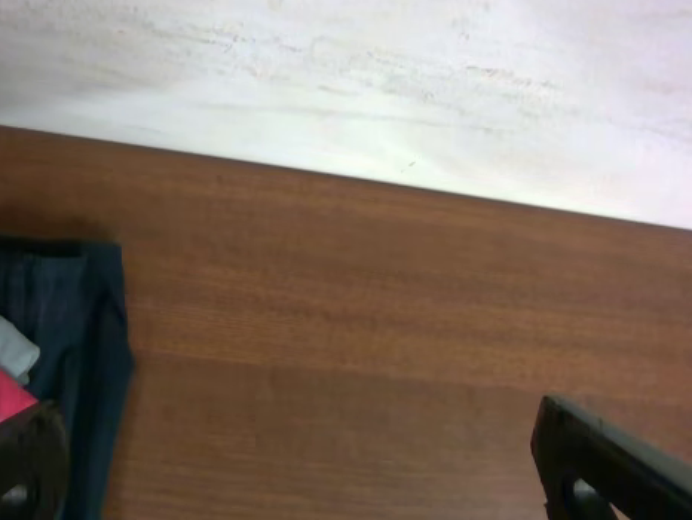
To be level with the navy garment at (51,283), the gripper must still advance 18 centimetres.
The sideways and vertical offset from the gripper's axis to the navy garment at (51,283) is 15 centimetres to the left and 7 centimetres down.
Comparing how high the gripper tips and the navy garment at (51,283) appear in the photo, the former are lower.
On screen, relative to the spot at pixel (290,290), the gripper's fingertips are lower.
